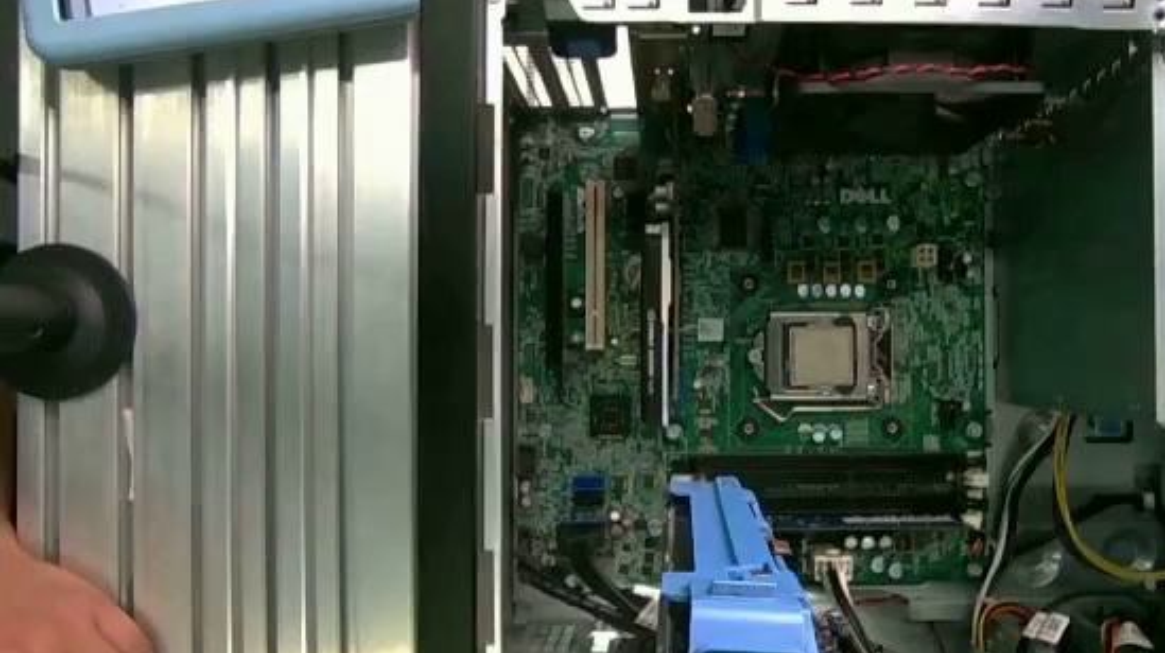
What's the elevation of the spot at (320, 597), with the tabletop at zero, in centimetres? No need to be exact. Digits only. 0
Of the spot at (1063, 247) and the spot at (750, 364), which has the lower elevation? spot at (750, 364)
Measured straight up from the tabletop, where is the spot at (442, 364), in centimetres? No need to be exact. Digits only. 17
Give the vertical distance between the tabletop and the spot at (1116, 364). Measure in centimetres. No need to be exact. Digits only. 13
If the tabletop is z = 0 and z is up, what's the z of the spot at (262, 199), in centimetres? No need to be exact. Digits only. 0
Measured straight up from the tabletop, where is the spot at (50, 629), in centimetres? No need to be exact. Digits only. 4
